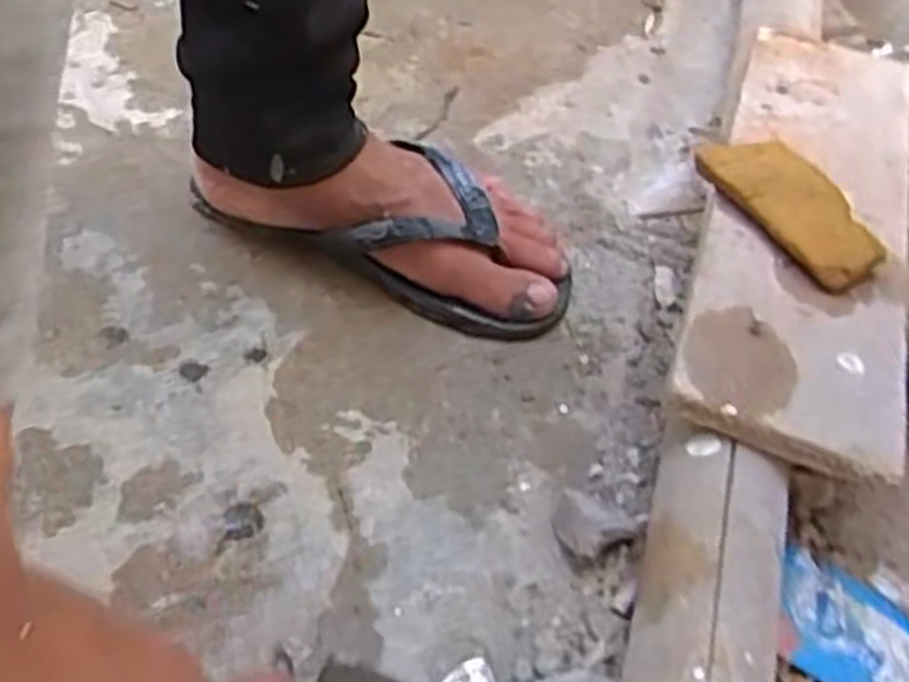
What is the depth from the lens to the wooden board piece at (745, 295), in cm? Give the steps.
Opposite edges: (852, 49), (784, 462)
Actual span across the view: about 23.2 cm
Span in the image = sqrt((852 - 784)^2 + (462 - 49)^2) = 419 px
Focal length: about 980 px
Depth = focal length * actual span / span in the image = 980 * 23.2 / 419 = 54.3 cm
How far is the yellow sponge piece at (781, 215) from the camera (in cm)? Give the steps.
Opposite edges: (702, 141), (857, 288)
Actual span across the view: about 11.3 cm
Span in the image = sqrt((857 - 702)^2 + (288 - 141)^2) = 214 px
Depth = focal length * actual span / span in the image = 980 * 11.3 / 214 = 51.7 cm
